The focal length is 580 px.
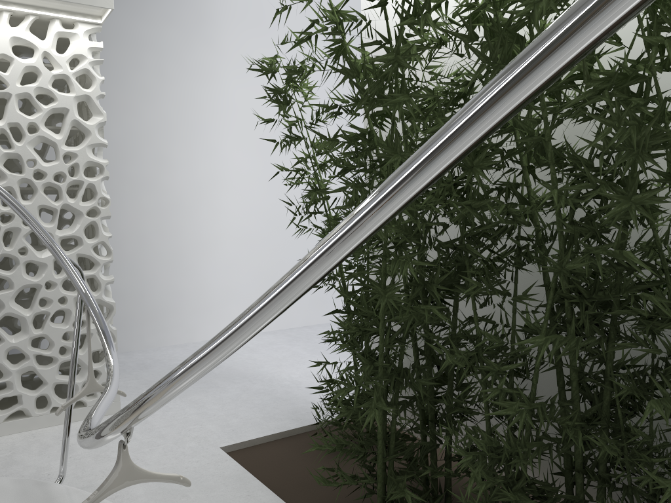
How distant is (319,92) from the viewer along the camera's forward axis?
8.32 meters

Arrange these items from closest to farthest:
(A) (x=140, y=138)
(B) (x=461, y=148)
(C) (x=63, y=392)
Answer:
1. (B) (x=461, y=148)
2. (C) (x=63, y=392)
3. (A) (x=140, y=138)

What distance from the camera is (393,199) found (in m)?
0.98

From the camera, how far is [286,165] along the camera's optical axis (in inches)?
318

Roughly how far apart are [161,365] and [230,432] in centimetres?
233

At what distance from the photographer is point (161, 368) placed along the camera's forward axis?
20.2 feet

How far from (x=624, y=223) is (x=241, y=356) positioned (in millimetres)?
5069

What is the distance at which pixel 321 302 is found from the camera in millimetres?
8480

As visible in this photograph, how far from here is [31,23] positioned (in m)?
4.33

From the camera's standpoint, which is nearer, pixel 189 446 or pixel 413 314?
pixel 413 314

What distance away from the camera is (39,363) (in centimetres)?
486

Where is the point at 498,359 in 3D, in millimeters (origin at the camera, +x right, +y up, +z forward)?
(994, -659, 3533)

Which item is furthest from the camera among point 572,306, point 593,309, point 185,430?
point 185,430

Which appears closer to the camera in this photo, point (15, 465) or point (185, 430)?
point (15, 465)

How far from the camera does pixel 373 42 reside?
7.72ft

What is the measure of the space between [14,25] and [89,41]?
0.59 m

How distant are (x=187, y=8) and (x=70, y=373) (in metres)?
5.33

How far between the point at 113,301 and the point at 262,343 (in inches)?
110

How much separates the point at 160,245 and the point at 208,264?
67cm

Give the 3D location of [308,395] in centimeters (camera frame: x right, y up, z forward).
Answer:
(-24, -126, 509)

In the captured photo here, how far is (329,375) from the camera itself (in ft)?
10.3

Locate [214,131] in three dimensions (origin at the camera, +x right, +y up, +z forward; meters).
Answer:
(-1.56, 1.55, 7.49)

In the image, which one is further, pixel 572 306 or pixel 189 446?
pixel 189 446
